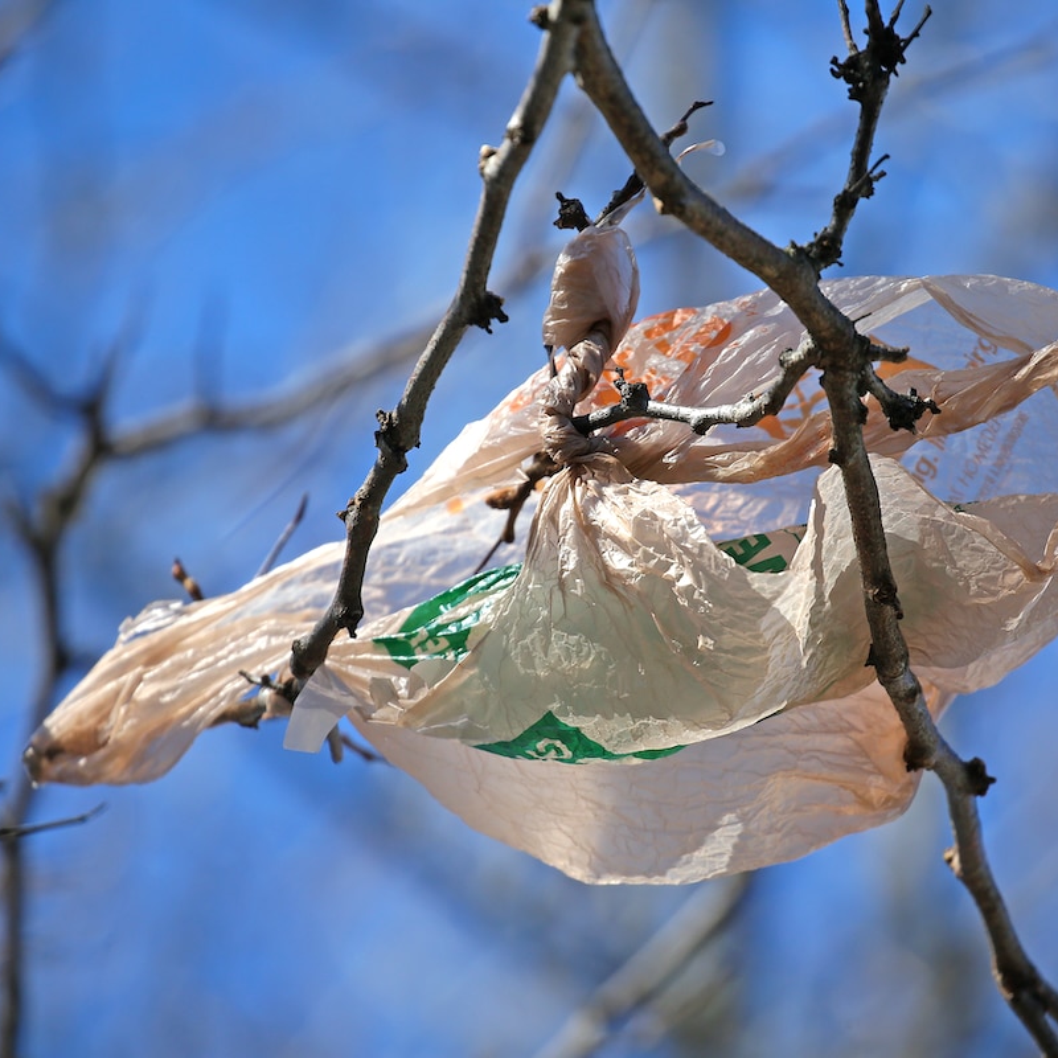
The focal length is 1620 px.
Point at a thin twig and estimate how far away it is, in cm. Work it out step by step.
Location: (706, 414)
Endpoints: (574, 427), (815, 360)
Apparent span = sqrt((815 - 574)**2 + (427 - 360)**2) = 250 px
Actual span ~ 8.2 cm
Distance from the camera = focal length * actual span / apparent span = 1620 * 8.2 / 250 = 53.1 cm
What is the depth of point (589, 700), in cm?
60.3
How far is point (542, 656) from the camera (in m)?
0.60
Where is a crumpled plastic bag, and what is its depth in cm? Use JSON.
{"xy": [685, 579], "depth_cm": 58.2}
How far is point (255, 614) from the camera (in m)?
0.68
